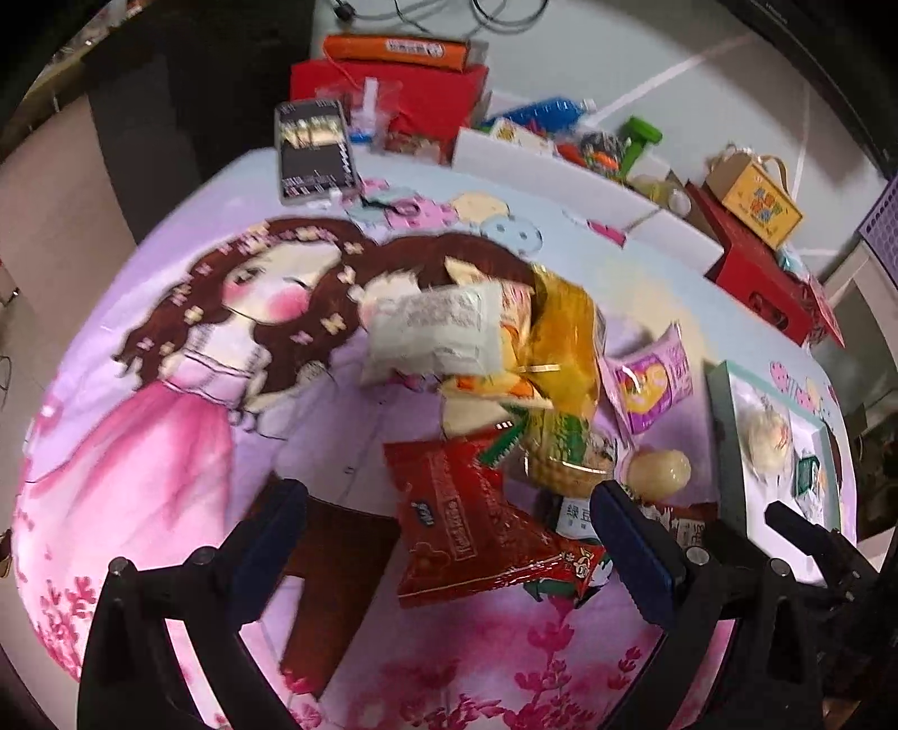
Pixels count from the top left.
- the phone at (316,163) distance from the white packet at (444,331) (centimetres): 24.8
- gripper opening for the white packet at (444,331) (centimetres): 7.4
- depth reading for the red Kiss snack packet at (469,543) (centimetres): 13.6
